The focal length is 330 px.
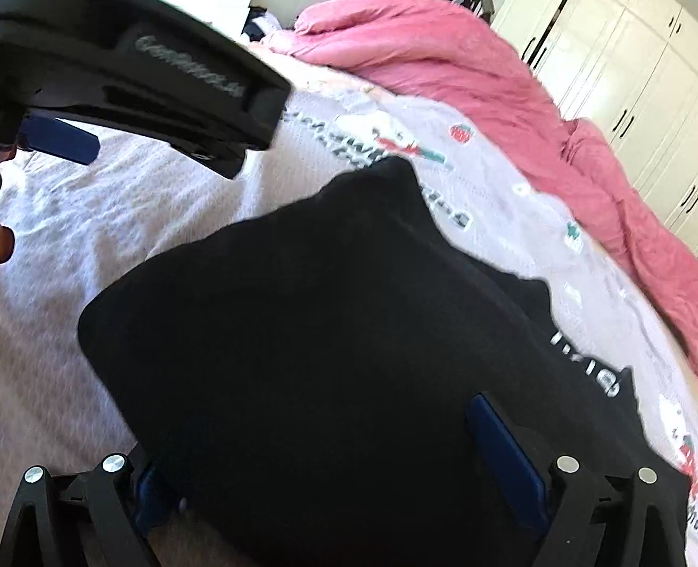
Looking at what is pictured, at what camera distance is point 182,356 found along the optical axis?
92 millimetres

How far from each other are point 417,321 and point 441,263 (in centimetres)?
4.8

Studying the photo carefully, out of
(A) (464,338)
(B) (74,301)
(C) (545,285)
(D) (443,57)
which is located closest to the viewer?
(B) (74,301)

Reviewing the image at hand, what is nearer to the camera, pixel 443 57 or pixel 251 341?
pixel 251 341

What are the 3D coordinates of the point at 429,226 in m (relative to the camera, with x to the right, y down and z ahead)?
(0.051, -0.037, 0.200)

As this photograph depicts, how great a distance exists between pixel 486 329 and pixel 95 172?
0.242 meters

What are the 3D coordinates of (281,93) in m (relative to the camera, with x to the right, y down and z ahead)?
(-0.015, -0.044, 0.066)

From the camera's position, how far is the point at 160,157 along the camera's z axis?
17.8 cm

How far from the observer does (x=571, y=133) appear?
883 mm

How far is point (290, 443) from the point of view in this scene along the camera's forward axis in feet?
0.291

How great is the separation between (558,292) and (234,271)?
11.84 inches

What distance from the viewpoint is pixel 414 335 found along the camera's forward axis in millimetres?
131

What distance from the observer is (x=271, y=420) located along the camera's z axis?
9.1cm

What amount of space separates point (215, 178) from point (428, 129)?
0.418 m

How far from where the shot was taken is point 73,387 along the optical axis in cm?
7.6

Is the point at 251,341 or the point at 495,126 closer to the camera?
the point at 251,341

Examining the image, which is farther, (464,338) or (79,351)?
(464,338)

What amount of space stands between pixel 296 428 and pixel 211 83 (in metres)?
0.095

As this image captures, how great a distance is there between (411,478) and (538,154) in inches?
35.46

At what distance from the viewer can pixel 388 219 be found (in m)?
0.173

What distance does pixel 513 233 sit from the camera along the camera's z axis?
11.84 inches

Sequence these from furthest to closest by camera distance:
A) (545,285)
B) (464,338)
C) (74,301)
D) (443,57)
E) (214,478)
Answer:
(443,57), (545,285), (464,338), (74,301), (214,478)

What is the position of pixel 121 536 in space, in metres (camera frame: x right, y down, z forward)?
(-0.044, 0.047, 0.036)
